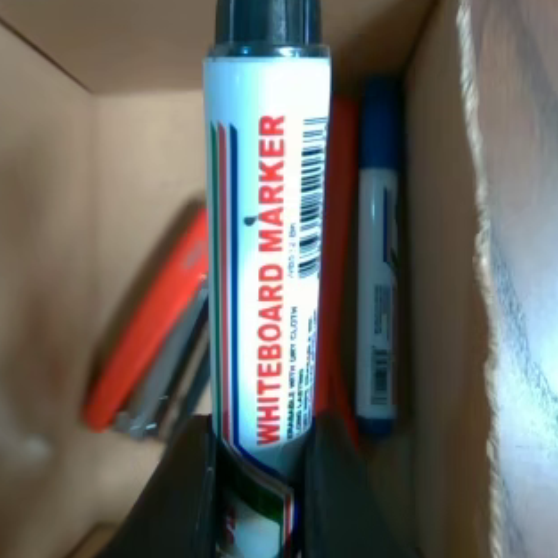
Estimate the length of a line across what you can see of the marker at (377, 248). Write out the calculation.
Actual size ≈ 13.7 cm
Endpoints: (374, 435), (381, 77)
Size in pixels = √((381 − 374)² + (435 − 77)²) = 358 px
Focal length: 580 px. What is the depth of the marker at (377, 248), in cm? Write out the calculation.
Depth = focal length × actual size / size in pixels = 580 × 13.7 / 358 = 22.2 cm
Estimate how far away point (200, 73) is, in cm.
21.9
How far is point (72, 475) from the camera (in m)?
0.22
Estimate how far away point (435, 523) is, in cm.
18.4
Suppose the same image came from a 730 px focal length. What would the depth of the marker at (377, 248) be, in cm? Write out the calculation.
Depth = focal length × actual size / size in pixels = 730 × 13.7 / 358 = 27.9 cm
